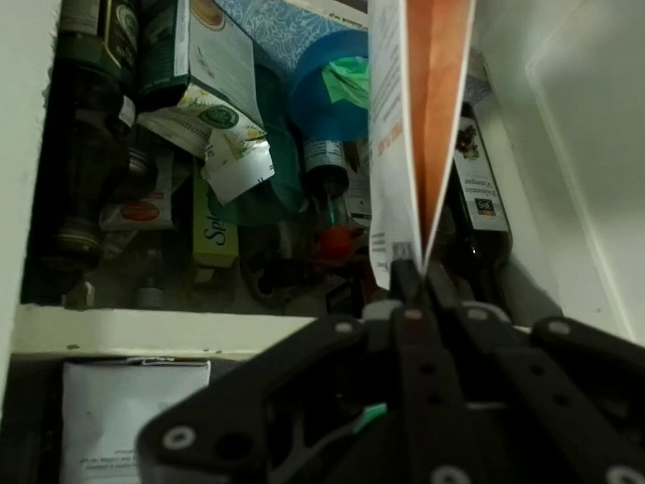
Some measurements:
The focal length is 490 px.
Give me the depth of the surface at (386, 191). (in m) A rough figure will do. Leave out the unit.
0.18

Which object has the greater depth, the surface at (60, 314) or the surface at (256, 143)?
surface at (256, 143)

depth of the surface at (29, 132)
(in m) A rough figure will do. Leave out the unit.
0.23

Give me the direct distance from the surface at (256, 143) to the surface at (271, 74). (in m) A rough figure will do. Leave out the unit.
0.13

Could you check if the surface at (271, 74) is closer to the camera than 0.7 m? True or false?
true

Estimate the distance between the camera and the surface at (508, 126). (in m) A rough figure will do. Leave out the unit.
0.50

